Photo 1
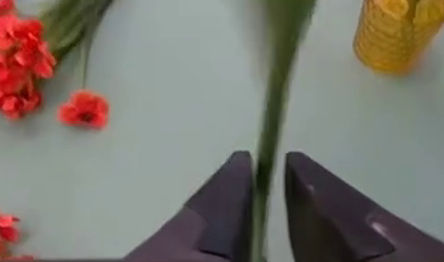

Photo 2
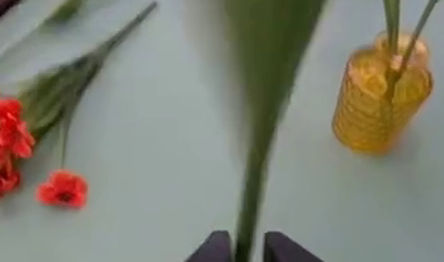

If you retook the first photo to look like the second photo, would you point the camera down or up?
Up.
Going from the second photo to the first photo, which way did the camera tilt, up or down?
Down.
